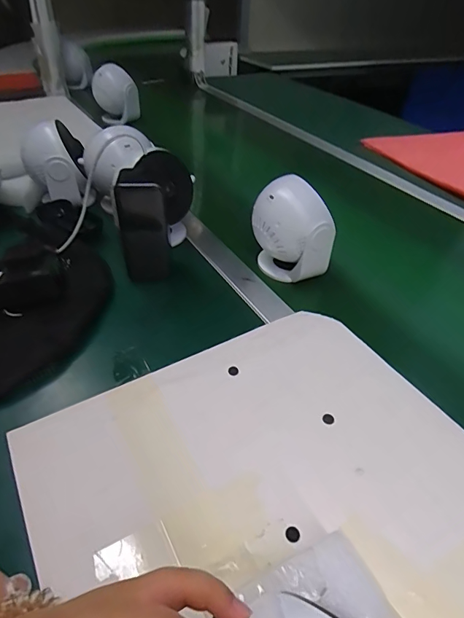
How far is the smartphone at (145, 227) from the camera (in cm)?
47.3
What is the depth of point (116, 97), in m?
0.91
